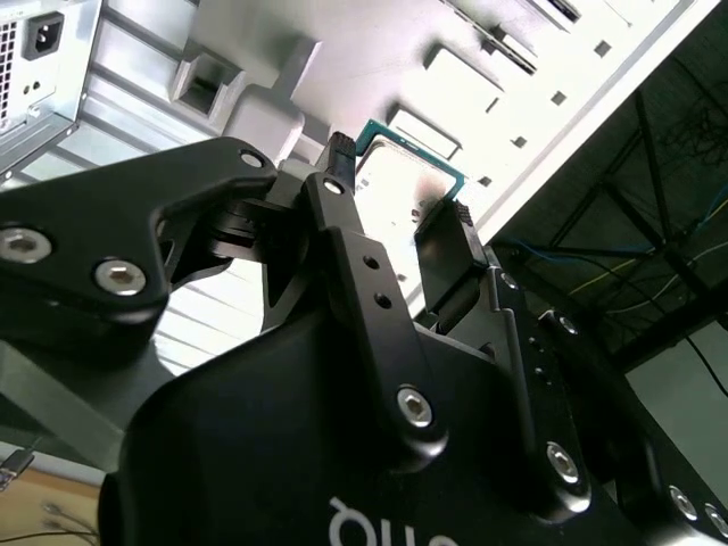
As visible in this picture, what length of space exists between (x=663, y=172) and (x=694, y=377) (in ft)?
1.832

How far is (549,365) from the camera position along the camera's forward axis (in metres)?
0.096

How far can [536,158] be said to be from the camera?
35.7 centimetres

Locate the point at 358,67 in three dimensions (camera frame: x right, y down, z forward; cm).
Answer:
(-0.2, -13.9, 30.7)

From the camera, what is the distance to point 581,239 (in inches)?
53.61

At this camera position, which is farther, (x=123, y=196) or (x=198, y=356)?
(x=198, y=356)

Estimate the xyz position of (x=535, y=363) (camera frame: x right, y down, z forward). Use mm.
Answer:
(36, 19, 93)

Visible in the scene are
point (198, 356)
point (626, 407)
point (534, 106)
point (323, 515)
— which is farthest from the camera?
point (198, 356)

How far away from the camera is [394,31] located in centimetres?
29.3

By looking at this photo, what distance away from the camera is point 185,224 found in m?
0.091

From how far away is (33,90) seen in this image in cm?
28.5

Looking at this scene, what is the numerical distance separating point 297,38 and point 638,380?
1.347 metres

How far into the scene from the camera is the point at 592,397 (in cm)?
10.8

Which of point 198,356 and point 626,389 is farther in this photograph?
point 198,356

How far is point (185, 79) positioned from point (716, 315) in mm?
1251

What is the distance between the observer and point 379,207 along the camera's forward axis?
154 mm

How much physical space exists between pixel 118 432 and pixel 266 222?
0.060m

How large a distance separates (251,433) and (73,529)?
1303mm

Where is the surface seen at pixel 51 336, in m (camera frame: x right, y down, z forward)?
(-0.043, 0.009, 0.061)

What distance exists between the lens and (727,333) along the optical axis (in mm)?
1091

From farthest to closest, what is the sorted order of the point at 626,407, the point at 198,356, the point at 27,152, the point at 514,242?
1. the point at 514,242
2. the point at 198,356
3. the point at 27,152
4. the point at 626,407

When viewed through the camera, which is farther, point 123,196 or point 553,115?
point 553,115

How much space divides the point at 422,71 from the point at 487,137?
71 millimetres
